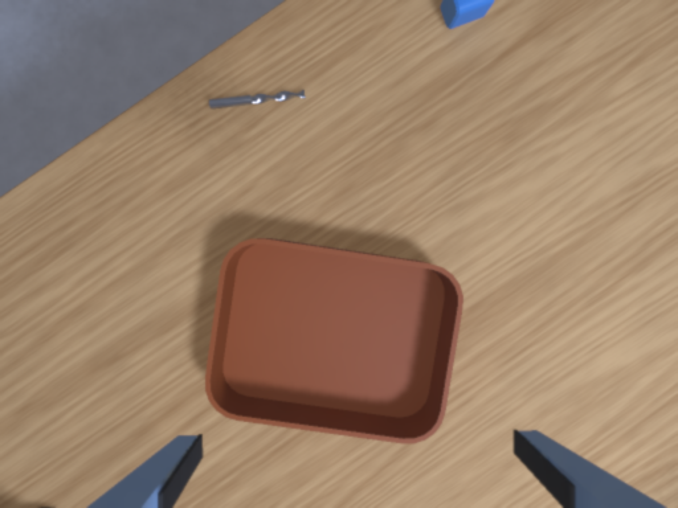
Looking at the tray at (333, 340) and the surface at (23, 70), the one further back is the surface at (23, 70).
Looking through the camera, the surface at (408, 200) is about four hundred seventeen millimetres away.
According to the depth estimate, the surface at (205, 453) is four hundred twenty-five millimetres from the camera.
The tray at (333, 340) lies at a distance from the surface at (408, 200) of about one hundred fifty-nine millimetres.
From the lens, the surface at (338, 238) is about four hundred seventeen millimetres away.
